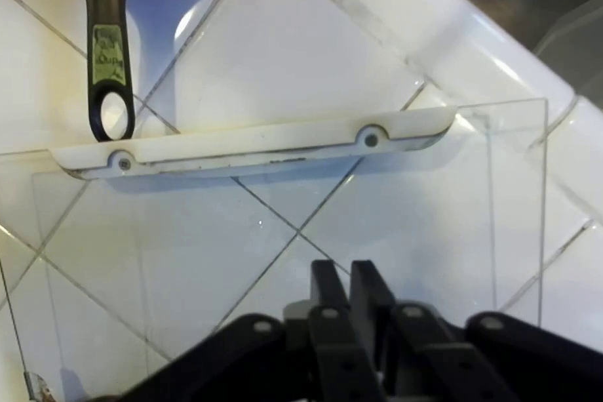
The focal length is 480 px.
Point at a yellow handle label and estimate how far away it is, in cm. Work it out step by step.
Position in the image: (107, 41)
Endpoints: (108, 25), (108, 79)
Apparent size = 79 - 25 = 54 px
Real size ≈ 2.4 cm
Distance = focal length × real size / apparent size = 480 × 2.4 / 54 = 21.3 cm
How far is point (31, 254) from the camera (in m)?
0.285
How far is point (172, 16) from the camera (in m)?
0.253
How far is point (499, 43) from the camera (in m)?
0.235
